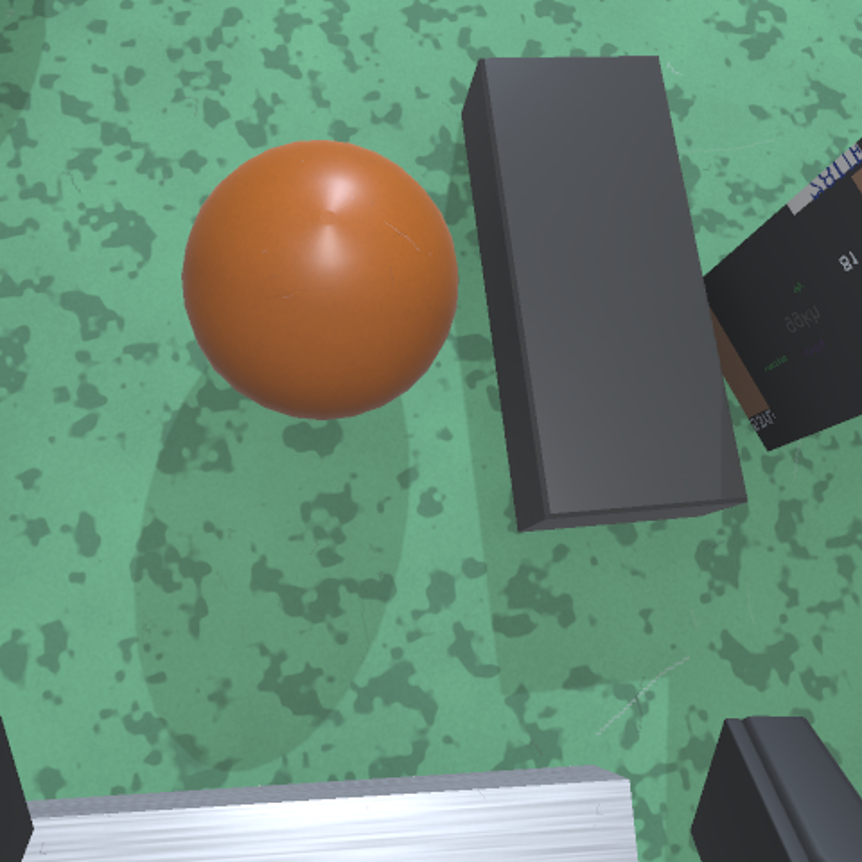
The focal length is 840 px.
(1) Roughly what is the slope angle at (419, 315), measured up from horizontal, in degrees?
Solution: 51°
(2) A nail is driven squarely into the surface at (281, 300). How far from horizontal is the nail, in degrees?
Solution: 53°
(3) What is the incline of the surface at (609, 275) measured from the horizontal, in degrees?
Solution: 0°
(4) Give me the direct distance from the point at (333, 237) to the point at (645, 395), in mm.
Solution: 65 millimetres
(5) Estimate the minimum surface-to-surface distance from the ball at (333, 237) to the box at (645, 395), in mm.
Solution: 12 millimetres
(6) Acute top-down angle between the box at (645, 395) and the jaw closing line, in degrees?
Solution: 84°
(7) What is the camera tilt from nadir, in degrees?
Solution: 17°
